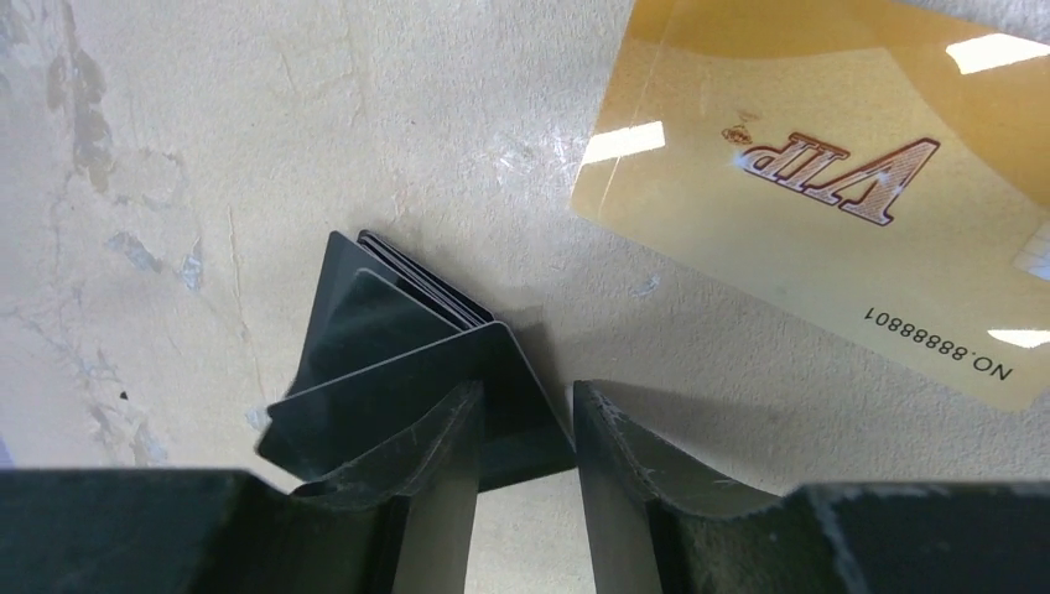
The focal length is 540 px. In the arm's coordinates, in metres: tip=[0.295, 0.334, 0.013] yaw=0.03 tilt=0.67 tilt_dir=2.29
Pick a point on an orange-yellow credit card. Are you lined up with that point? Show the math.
Orange-yellow credit card: pixel (819, 149)
Where the gripper would land if lowered vertically: (536, 391)
Offset right in the picture: about 0.062 m
Offset up in the picture: about 0.067 m
Picture right, in the arm's axes = (cos(yaw), sin(yaw)) = (cos(0.03), sin(0.03)) = (1.000, 0.030)
Picture up, in the arm's axes = (-sin(yaw), cos(yaw)) = (-0.030, 1.000)
Move = offset right * picture right + offset up * picture up = 0.062 * (1.000, 0.030) + 0.067 * (-0.030, 1.000) = (0.060, 0.069) m
Target = tip + move = (0.295, 0.334) + (0.060, 0.069) = (0.355, 0.403) m
Length of the move = sqrt(0.060^2 + 0.069^2) = 0.091 m
Lined up (within 0.02 m)? 0.091 >= 0.02, so no
